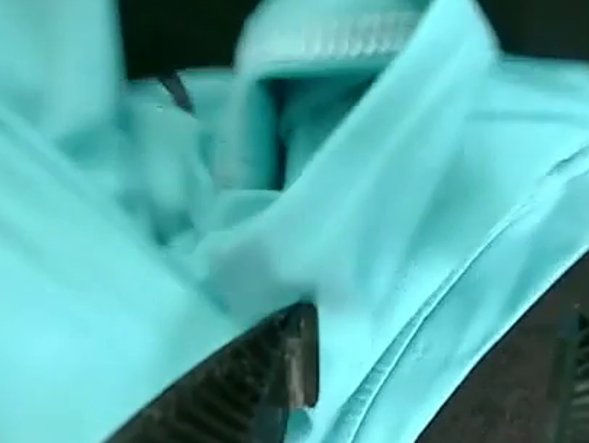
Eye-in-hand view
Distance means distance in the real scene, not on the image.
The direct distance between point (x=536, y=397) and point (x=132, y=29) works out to 0.160 m.
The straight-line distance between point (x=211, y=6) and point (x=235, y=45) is 0.012 m.
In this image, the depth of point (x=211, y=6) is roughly 0.184 m.
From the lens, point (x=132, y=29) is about 0.187 m away.
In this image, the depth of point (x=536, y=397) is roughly 0.197 m.
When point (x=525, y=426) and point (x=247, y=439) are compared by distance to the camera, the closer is point (x=247, y=439).
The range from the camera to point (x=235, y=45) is 0.185 m.
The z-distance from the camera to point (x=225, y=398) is 0.105 m.
